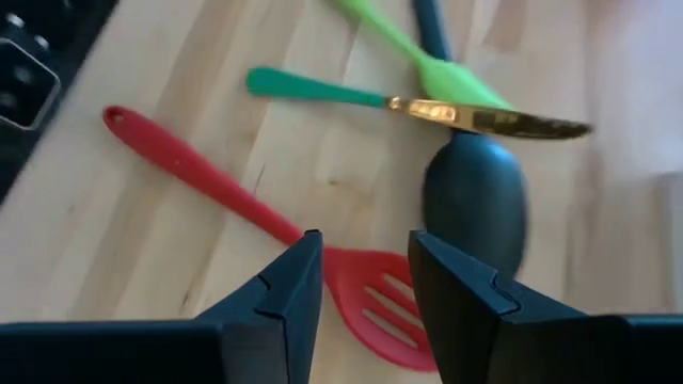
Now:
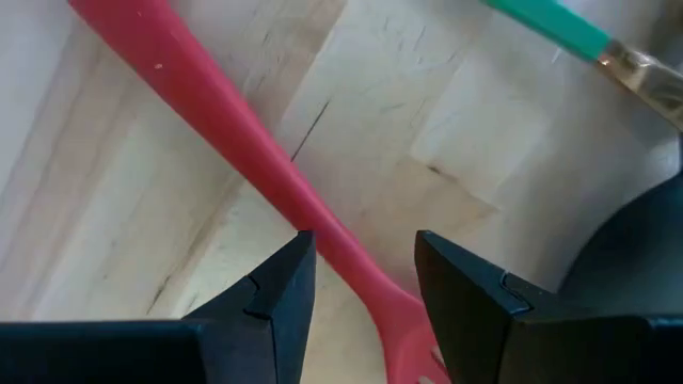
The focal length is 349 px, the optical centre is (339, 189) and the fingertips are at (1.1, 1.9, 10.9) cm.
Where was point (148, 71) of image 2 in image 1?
[171, 166]
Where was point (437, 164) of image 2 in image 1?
[332, 179]
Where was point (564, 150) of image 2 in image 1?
[399, 155]
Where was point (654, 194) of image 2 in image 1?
[445, 149]
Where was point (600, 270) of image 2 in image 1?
[439, 205]
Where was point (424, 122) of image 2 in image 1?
[317, 160]
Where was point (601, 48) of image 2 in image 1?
[383, 101]
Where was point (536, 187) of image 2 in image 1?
[393, 177]
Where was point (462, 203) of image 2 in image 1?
[354, 197]
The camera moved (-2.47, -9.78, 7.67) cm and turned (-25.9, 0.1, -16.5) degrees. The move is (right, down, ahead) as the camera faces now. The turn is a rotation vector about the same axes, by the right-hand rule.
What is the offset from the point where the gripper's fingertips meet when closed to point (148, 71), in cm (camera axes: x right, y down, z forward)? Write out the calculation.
In image 1: (171, 166)
Lens distortion: small
Without the rotation = (171, 166) rotated by (25.9, -0.1, 16.5) degrees = (180, -68)
Disparity in y = -68 - 71 = -139 px
Pixels from centre = -68 - 189 = -257 px
Depth = (focal length × move down - pixels from centre × move ahead) / disparity = (349 × (-9.78) - (-257) × 7.67) / (-139) = (-3413.22 - (-1971.19)) / (-139) = -1442.03 / (-139) = 10.4 cm
Right of the camera = (x - centre x) × depth / focal length = (148 - 339) × 10.4 / 349 = -5.7 cm
Down from the camera = (y - centre y) × depth / focal length = (71 - 189) × 10.4 / 349 = -3.5 cm
Offset = (right, down, depth) - fingertips = (-5.7, -3.5, 10.4) - (1.1, 1.9, 10.9) = (-6.8, -5.4, -0.5) cm
Is that point where the fingertips would close? no
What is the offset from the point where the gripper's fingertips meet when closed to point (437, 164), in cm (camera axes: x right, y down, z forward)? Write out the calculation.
In image 1: (332, 179)
Lens distortion: small
Without the rotation = (332, 179) rotated by (25.9, -0.1, 16.5) degrees = (359, 8)
Disparity in y = 8 - 164 = -156 px
Pixels from centre = 8 - 189 = -181 px
Depth = (focal length × move down - pixels from centre × move ahead) / disparity = (349 × (-9.78) - (-181) × 7.67) / (-156) = (-3413.22 - (-1388.27)) / (-156) = -2024.95 / (-156) = 13.0 cm
Right of the camera = (x - centre x) × depth / focal length = (437 - 339) × 13.0 / 349 = 3.7 cm
Down from the camera = (y - centre y) × depth / focal length = (164 - 189) × 13.0 / 349 = -0.9 cm
Offset = (right, down, depth) - fingertips = (3.7, -0.9, 13.0) - (1.1, 1.9, 10.9) = (2.6, -2.8, 2.1) cm
Is that point where the fingertips would close? no
